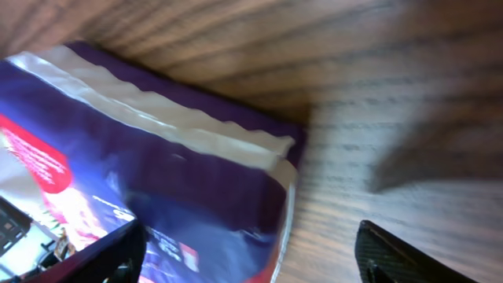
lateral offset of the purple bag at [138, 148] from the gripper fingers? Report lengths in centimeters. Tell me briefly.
About 3.5 cm left, I think.

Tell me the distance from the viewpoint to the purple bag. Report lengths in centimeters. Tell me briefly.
Roughly 8.2 cm.

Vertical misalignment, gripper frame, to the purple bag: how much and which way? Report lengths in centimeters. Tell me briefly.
Offset is 3.5 cm up.

